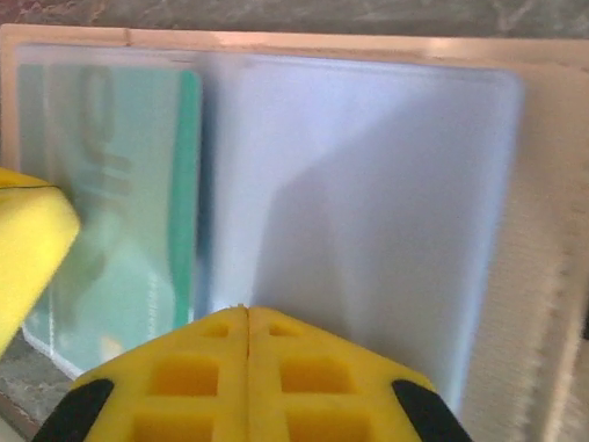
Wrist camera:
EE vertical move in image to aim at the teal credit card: Up
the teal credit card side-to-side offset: Left: 4 cm
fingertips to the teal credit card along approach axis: 4 cm
